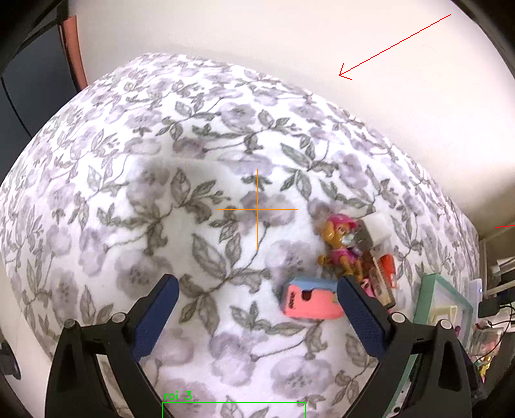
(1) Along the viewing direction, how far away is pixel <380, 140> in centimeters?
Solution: about 34.2 cm
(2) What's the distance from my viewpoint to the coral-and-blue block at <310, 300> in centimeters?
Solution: about 18.1 cm
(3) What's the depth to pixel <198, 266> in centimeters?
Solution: about 19.6 cm
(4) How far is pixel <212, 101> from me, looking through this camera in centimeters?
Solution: about 30.4 cm
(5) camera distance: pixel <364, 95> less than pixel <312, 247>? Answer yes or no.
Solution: no
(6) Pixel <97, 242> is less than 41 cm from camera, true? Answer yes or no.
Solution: yes
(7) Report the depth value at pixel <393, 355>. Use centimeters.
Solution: about 4.3 cm
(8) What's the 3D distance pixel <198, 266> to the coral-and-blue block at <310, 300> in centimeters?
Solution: about 12.0 cm
